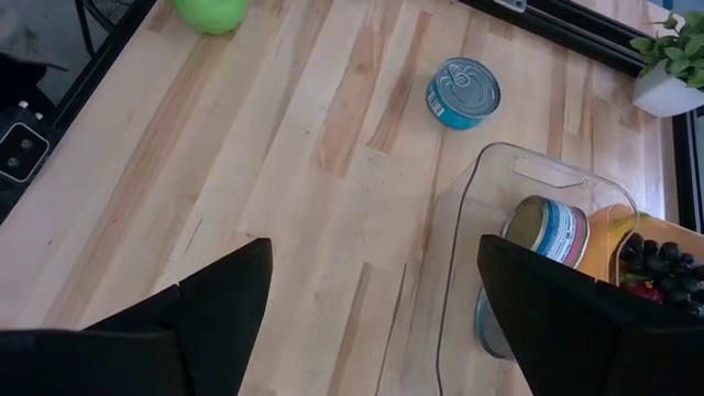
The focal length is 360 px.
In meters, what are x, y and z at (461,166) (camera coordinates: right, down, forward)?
(0.134, -0.036, 0.431)

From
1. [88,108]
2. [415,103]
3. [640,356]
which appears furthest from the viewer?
[415,103]

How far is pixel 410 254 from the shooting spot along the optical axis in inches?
15.04

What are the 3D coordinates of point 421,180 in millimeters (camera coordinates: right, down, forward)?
(83, -18, 413)

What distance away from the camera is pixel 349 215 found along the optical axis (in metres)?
0.381

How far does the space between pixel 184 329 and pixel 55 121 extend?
393 millimetres

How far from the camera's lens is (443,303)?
1.224 feet

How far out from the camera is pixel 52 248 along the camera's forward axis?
0.312m

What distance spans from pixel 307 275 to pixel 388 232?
98mm

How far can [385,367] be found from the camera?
34.0 centimetres

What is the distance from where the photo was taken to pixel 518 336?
87mm

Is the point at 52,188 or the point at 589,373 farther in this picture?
the point at 52,188

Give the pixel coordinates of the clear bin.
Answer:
(473, 220)

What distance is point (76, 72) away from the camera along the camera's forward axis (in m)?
0.364

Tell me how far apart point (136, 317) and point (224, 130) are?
34.7 centimetres

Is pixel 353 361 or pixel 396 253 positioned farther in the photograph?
pixel 396 253

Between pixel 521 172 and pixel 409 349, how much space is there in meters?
0.207

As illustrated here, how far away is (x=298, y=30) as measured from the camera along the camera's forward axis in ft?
1.452
